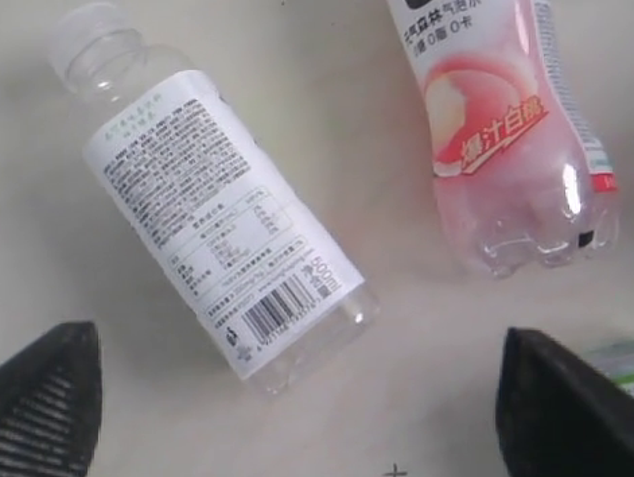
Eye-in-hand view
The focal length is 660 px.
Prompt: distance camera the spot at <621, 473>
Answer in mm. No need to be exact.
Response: Around 83 millimetres

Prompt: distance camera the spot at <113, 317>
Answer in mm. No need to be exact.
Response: Around 311 millimetres

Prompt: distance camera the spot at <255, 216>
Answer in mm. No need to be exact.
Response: Around 248 millimetres

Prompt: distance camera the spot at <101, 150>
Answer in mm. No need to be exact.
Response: Around 256 millimetres

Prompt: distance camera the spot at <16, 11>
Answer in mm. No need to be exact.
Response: Around 329 millimetres

